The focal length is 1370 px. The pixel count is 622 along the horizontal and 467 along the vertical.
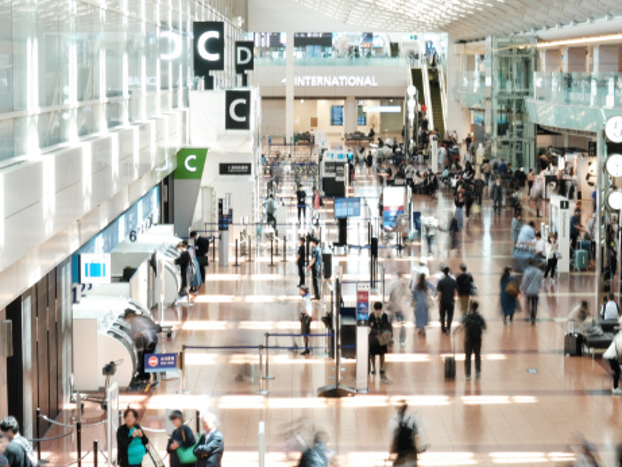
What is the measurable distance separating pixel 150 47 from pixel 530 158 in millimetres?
35226

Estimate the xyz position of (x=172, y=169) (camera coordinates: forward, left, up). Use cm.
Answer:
(3370, 338, 156)

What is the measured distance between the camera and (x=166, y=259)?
2825cm

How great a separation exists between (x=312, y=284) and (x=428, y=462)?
1502 centimetres

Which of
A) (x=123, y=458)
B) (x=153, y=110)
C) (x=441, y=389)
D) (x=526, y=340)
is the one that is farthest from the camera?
(x=153, y=110)

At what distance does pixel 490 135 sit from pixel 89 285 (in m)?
46.2

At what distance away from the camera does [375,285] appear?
31194 mm

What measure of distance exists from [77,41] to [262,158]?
131 ft

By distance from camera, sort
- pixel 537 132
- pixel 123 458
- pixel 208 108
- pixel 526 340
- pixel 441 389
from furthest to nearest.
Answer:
pixel 537 132 > pixel 208 108 > pixel 526 340 > pixel 441 389 > pixel 123 458

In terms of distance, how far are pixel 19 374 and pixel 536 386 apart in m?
8.07

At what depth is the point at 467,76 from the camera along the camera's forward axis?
77607 mm

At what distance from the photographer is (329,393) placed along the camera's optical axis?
20.3 m

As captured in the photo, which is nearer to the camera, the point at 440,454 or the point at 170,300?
the point at 440,454

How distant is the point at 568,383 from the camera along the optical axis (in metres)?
20.8

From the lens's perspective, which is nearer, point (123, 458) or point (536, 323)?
point (123, 458)

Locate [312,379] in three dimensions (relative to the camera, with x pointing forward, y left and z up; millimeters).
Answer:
(21420, -22, -2298)

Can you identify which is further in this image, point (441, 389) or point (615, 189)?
point (615, 189)

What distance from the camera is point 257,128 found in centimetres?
4844

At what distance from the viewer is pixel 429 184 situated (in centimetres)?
5570

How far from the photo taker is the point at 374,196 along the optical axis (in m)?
53.9

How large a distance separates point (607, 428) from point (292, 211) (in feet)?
111

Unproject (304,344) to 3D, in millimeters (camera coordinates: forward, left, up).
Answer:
(24258, 118, -1977)

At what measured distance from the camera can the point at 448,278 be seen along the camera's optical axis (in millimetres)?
24789
